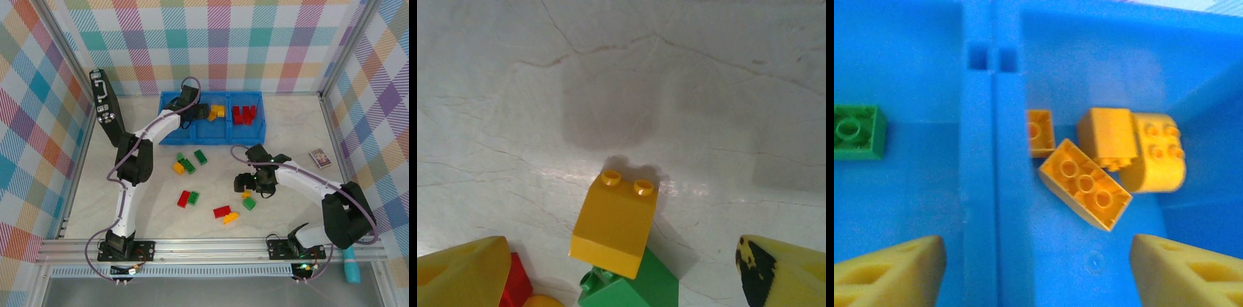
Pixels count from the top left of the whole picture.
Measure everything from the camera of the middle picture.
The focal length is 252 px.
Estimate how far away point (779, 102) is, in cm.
10.1
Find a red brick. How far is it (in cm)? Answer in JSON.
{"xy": [516, 286], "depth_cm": 15.8}
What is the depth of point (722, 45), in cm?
9.9
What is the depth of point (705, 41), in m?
0.100
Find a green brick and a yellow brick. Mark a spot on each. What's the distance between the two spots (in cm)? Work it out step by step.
Green brick: pixel (641, 283), depth ≈ 11.7 cm
Yellow brick: pixel (614, 217), depth ≈ 11.2 cm
Offset in the image plane ≈ 3.5 cm
Depth offset = 11.7 - 11.2 = 0.5 cm
Distance = √(offset in the image plane² + depth offset²) = √(3.5² + 0.5²) = 3.5 cm
